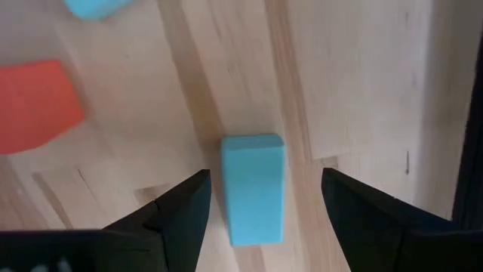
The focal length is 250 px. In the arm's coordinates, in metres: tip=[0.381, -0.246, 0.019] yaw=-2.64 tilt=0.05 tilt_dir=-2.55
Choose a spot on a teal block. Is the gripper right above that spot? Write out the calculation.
Teal block: pixel (253, 188)
Spot straight below the gripper: (267, 168)
Offset right in the picture ≈ -0.006 m
Offset up in the picture ≈ -0.011 m
Picture right, in the arm's axes = (cos(yaw), sin(yaw)) = (cos(-2.64), sin(-2.64)) = (-0.877, -0.481)
Picture up, in the arm's axes = (-sin(yaw), cos(yaw)) = (0.481, -0.877)
Move = offset right × picture right + offset up × picture up = -0.006 × (-0.877, -0.481) + (-0.011) × (0.481, -0.877) = (0.000, 0.013) m
New position = tip + move = (0.381, -0.246) + (0.000, 0.013) = (0.381, -0.233) m
Length of the move = √(0.000² + 0.013²) = 0.013 m
Lined up (within 0.02 m)? 0.013 < 0.02, so yes
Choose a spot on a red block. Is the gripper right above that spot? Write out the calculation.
Red block: pixel (33, 106)
Spot straight below the gripper: (267, 168)
Offset right in the picture ≈ -0.088 m
Offset up in the picture ≈ 0.035 m
Picture right, in the arm's axes = (cos(yaw), sin(yaw)) = (cos(-2.64), sin(-2.64)) = (-0.877, -0.481)
Picture up, in the arm's axes = (-sin(yaw), cos(yaw)) = (0.481, -0.877)
Move = offset right × picture right + offset up × picture up = -0.088 × (-0.877, -0.481) + 0.035 × (0.481, -0.877) = (0.094, 0.012) m
New position = tip + move = (0.381, -0.246) + (0.094, 0.012) = (0.475, -0.234) m
Length of the move = √(0.094² + 0.012²) = 0.095 m
Lined up (within 0.02 m)? 0.095 ≥ 0.02, so no
